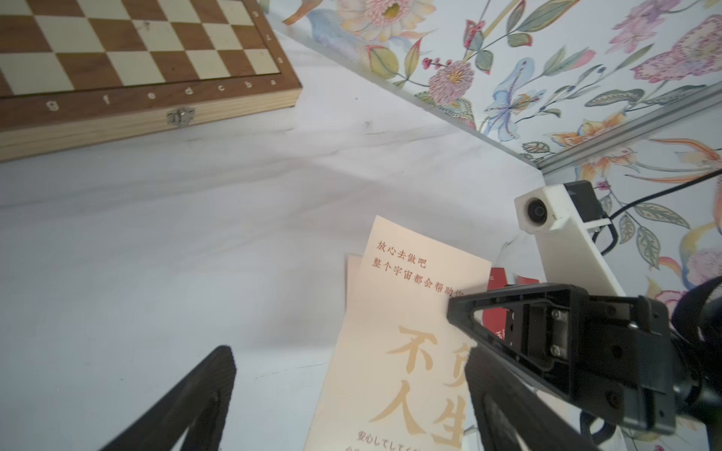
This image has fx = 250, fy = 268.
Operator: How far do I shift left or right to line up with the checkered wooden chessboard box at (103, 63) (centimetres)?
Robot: left 17.5 cm
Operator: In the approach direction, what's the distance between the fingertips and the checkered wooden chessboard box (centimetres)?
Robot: 13.9 cm
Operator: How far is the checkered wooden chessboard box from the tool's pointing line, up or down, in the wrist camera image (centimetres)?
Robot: up 10.0 cm
